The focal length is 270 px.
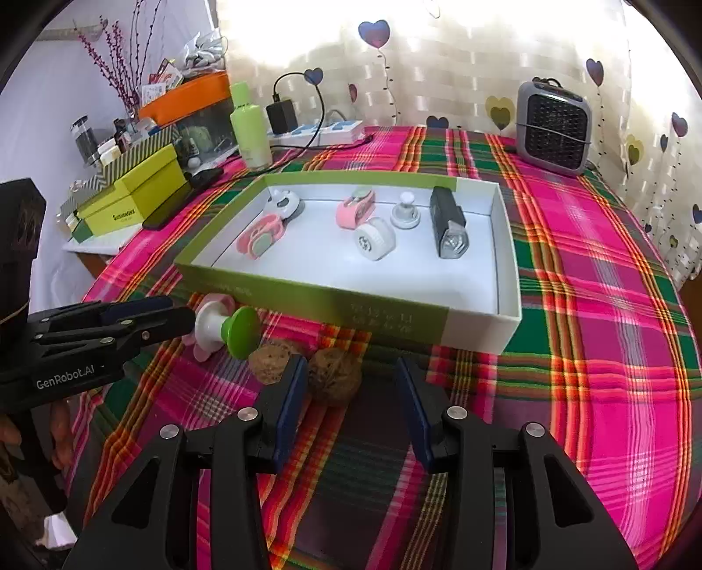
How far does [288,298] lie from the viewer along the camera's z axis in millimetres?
158

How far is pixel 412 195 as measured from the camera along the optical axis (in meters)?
0.196

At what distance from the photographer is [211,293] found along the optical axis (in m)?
0.176

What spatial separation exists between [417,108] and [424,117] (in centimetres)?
2.4

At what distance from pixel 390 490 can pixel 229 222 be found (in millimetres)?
248

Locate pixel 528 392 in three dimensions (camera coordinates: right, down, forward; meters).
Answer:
(0.097, 0.053, 0.116)

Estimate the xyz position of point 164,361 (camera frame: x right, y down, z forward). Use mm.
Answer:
(-140, 51, 165)

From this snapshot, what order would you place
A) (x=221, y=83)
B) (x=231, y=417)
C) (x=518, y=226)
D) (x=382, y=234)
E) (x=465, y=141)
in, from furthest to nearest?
(x=221, y=83)
(x=465, y=141)
(x=518, y=226)
(x=382, y=234)
(x=231, y=417)

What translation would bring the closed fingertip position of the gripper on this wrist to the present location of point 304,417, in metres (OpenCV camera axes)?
(-0.025, 0.028, 0.001)

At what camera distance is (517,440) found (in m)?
0.064

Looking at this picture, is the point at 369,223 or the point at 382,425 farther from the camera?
the point at 369,223

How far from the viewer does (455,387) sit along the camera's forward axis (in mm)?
128

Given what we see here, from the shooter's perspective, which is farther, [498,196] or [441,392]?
[498,196]

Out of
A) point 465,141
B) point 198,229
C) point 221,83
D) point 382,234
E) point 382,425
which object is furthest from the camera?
point 221,83

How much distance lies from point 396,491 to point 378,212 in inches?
8.52

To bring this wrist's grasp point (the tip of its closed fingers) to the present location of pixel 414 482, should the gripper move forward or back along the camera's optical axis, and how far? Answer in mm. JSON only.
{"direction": "back", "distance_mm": 29}

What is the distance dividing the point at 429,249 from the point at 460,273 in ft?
0.109

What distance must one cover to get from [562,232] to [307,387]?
0.255 metres

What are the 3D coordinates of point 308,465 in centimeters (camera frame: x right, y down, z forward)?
(-2.0, 8.4, 11.3)

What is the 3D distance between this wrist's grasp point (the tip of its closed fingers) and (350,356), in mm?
6

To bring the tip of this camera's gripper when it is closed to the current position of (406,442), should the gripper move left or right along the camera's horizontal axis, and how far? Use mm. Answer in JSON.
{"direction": "right", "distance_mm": 26}

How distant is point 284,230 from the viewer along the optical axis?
24.0cm

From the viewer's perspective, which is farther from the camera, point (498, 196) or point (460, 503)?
point (498, 196)

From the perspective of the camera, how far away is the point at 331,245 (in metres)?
0.217

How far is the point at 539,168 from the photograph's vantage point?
289mm

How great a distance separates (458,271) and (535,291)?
0.059 metres

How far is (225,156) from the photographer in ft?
1.710
